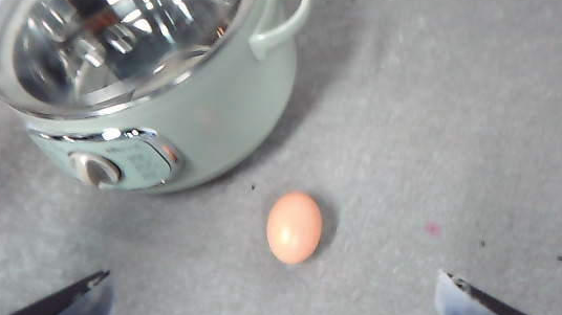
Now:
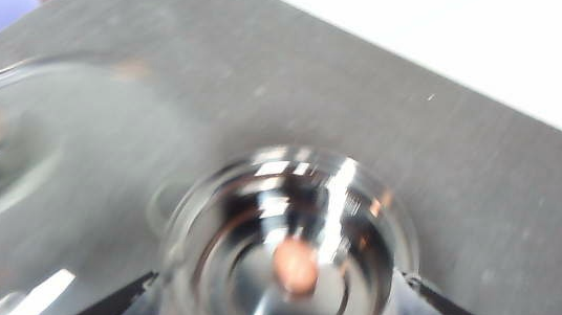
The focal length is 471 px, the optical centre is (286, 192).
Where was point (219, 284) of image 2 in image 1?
[84, 96]
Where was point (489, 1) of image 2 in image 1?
out of view
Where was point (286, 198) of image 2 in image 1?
out of view
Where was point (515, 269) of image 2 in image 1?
out of view
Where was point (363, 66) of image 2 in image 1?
out of view
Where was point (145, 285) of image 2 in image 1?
on the gripper
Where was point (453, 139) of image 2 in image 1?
out of view
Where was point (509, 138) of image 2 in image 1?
out of view
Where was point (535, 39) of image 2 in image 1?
out of view
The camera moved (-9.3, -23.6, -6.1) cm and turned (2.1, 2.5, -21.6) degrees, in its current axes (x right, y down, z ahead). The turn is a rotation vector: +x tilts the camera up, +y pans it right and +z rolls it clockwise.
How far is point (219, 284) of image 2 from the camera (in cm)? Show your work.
In image 1: (84, 96)
Lens distortion: small
Corrected for the turn = (84, 96) rotated by (-2.1, -2.5, 21.6) degrees = (109, 40)
Shift in y = 40 - 284 = -244 px
Pixels from centre = 40 - 192 = -152 px
Depth = (focal length * move down - pixels from centre * move ahead) / shift = (471 * (-23.6) - (-152) * (-6.1)) / (-244) = (-11115.6 - 927.2) / (-244) = -12042.8 / (-244) = 49.4 cm
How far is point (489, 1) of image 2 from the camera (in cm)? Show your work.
In image 1: out of view, so can't triangulate
Depth by eye ~ 60.4 cm
